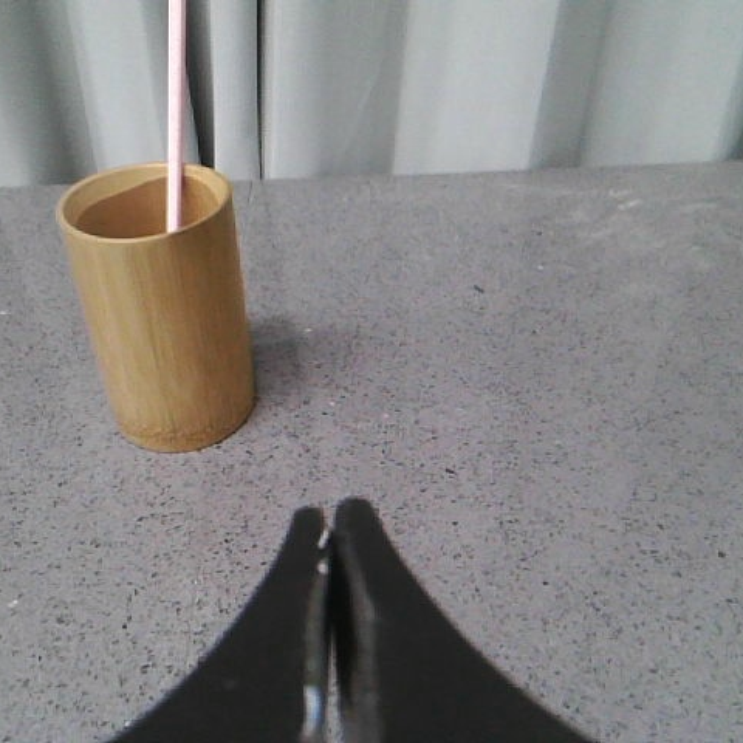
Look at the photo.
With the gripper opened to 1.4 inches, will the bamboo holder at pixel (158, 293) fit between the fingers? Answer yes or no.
no
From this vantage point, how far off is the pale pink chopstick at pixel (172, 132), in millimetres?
381 millimetres
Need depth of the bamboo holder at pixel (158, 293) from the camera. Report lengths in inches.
13.3 inches
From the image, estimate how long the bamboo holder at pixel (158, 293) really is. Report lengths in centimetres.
14.6 centimetres
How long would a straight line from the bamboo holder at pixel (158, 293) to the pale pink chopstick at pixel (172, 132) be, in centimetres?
9.4 centimetres
